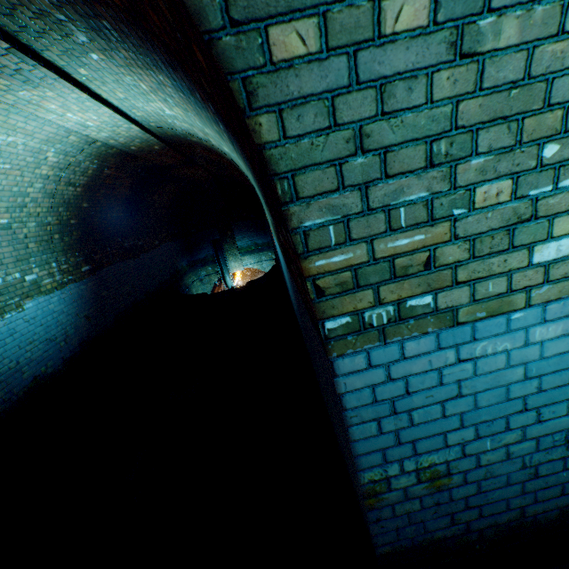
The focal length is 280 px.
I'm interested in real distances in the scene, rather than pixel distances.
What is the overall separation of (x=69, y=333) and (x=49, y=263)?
148cm

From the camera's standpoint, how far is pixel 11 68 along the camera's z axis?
2756 mm

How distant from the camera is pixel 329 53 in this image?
79 cm

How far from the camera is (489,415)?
53.2 inches

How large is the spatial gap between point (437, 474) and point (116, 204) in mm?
9359

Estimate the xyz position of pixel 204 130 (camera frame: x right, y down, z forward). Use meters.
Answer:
(-1.19, -2.30, 4.24)

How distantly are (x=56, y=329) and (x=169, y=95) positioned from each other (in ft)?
16.2

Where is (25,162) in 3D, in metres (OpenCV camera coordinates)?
(-4.16, -1.96, 4.57)

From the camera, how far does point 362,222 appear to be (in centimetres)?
100

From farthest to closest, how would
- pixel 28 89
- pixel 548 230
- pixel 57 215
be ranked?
pixel 57 215 > pixel 28 89 > pixel 548 230

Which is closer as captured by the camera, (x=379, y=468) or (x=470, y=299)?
(x=470, y=299)

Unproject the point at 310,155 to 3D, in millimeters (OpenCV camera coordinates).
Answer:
(83, -410, 901)

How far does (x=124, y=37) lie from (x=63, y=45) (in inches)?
45.0

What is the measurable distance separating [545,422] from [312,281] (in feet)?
4.61

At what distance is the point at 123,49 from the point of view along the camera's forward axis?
2.38m

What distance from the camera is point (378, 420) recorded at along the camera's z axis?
1299 millimetres

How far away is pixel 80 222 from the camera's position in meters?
6.73

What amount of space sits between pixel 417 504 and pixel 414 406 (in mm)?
621

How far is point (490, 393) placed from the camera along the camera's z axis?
51.7 inches

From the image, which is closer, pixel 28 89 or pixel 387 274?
pixel 387 274

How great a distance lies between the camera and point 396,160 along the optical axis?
937mm

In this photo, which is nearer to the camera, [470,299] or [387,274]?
[387,274]

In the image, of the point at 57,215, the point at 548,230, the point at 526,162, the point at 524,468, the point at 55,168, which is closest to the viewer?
the point at 526,162
